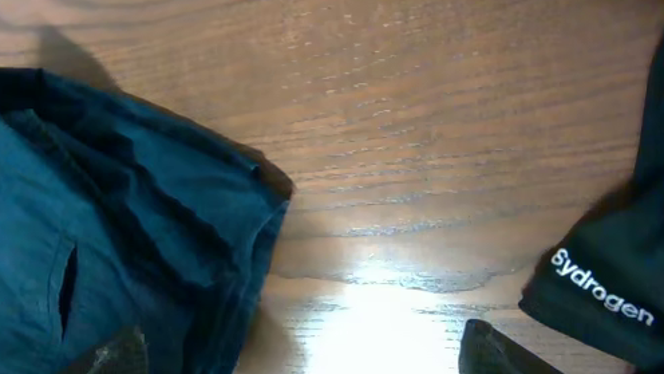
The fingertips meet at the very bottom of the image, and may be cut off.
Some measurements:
- the dark garment seen at (111, 220) forward separation from the jaw tips along the gripper's pointing direction (mm): 187
- side offset from the jaws to the dark garment seen at (111, 220) (mm; positive means right): -128
